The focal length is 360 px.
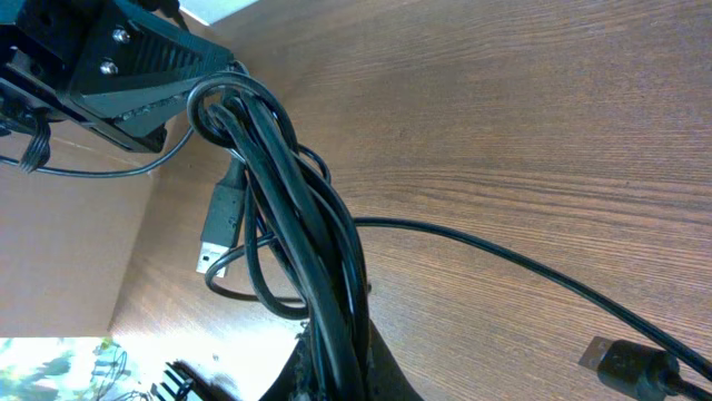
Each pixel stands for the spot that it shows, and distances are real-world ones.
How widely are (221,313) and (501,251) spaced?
44.2 centimetres

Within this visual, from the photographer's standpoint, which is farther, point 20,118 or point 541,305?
point 541,305

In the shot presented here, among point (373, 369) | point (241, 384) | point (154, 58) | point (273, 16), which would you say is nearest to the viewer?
point (373, 369)

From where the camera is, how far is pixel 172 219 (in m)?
0.77

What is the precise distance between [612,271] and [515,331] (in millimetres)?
88

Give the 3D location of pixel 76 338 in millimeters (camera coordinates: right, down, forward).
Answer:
(-616, 307, 795)

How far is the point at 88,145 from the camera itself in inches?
31.14

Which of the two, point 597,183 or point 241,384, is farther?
point 241,384

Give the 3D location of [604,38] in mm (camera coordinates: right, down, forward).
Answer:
(223, -143, 317)

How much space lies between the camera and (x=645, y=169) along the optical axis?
27.3 cm

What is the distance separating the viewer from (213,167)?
0.72 meters

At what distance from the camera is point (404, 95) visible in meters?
0.45

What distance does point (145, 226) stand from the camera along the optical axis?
862 millimetres

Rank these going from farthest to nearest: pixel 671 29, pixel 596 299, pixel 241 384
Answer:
pixel 241 384
pixel 671 29
pixel 596 299

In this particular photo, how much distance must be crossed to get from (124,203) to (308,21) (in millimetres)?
604

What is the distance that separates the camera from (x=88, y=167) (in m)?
0.79

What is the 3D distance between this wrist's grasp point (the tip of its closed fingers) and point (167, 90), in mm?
167

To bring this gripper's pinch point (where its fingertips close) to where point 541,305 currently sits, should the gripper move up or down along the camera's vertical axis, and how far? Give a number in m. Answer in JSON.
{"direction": "down", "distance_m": 0.052}

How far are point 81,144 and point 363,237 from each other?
2.360ft

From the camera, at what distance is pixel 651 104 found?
11.08 inches

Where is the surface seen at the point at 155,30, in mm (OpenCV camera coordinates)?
(-108, -93, 196)

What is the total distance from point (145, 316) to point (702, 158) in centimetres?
87.7

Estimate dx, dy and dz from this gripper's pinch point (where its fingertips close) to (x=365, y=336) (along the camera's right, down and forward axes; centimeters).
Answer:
(0.3, -0.6, -1.8)

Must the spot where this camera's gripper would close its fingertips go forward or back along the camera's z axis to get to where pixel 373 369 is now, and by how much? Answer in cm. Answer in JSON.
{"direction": "back", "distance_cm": 3.1}

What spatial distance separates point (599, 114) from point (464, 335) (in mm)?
225

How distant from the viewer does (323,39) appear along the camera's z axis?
0.59m

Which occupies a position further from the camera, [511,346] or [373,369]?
[511,346]
